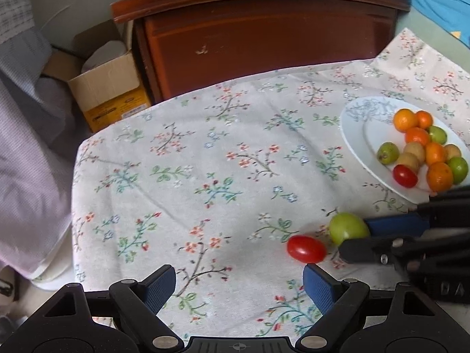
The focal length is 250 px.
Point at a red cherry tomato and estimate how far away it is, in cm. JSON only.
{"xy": [307, 248], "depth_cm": 18.0}
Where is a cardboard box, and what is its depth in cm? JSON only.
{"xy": [111, 85], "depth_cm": 36.6}
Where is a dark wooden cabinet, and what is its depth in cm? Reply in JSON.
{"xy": [260, 37], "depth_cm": 29.3}
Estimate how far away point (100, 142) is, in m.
0.286
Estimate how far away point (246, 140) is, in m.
0.275
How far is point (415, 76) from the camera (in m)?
0.340
